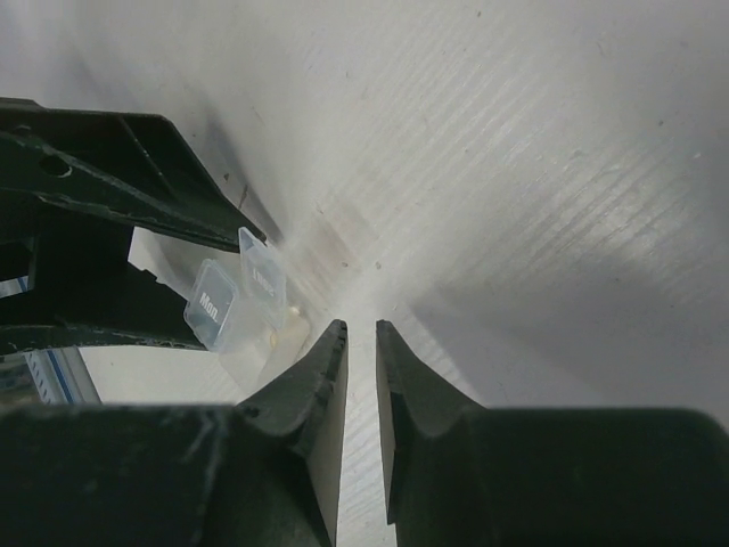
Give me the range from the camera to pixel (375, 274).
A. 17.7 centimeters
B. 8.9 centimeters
A. 17.7 centimeters

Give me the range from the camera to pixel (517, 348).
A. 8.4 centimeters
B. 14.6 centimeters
B. 14.6 centimeters

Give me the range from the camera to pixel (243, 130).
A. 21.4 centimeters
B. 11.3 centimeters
A. 21.4 centimeters

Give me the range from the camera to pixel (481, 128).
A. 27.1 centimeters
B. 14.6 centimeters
B. 14.6 centimeters

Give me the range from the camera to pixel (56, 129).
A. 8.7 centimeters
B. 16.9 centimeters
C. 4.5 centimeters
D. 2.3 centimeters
B. 16.9 centimeters

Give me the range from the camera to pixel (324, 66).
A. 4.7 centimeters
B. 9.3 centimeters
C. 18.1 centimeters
C. 18.1 centimeters

